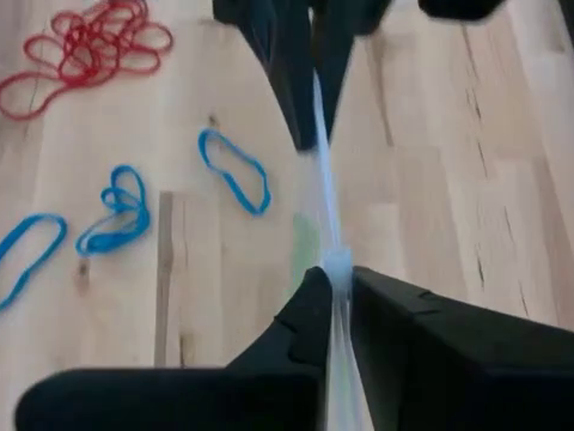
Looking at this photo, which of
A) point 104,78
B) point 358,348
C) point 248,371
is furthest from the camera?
point 104,78

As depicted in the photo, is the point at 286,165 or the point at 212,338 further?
the point at 286,165

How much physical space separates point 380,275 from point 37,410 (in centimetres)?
7.6

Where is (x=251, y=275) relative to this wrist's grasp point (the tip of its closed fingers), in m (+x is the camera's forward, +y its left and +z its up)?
(0.163, 0.037, -0.023)

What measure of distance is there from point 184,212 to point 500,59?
0.978ft

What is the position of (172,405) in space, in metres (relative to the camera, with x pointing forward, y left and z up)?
(0.035, 0.010, -0.017)

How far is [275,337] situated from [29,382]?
25.7 cm

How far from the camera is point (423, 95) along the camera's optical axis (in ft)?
1.049

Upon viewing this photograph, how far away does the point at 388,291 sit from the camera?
0.266ft

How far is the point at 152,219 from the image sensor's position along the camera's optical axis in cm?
28.0

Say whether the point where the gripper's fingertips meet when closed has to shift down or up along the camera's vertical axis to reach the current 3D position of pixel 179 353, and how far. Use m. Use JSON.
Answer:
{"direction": "down", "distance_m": 0.072}

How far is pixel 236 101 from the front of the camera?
31.0 cm

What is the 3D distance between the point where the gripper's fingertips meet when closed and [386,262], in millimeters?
180

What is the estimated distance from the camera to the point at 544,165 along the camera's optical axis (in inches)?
12.06

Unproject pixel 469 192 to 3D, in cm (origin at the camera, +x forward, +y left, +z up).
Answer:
(29.7, -14.2, 1.8)

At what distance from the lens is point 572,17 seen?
343mm

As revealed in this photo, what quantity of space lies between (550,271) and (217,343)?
0.813ft

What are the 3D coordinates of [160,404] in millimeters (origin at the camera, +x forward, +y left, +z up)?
(35, 11, -17)

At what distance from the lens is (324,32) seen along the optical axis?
0.128 metres

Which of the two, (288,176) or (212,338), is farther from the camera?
(288,176)

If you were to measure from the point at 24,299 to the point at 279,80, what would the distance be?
9.41 inches

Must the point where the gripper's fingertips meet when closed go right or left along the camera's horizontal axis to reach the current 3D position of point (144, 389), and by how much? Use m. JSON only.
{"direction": "left", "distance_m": 0.026}

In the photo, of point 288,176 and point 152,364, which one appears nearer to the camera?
point 152,364

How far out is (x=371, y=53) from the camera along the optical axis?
33.0 cm

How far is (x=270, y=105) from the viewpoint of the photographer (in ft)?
1.017

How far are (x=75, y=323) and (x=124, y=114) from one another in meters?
0.158

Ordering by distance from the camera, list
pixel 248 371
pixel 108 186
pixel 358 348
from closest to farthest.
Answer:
1. pixel 248 371
2. pixel 358 348
3. pixel 108 186
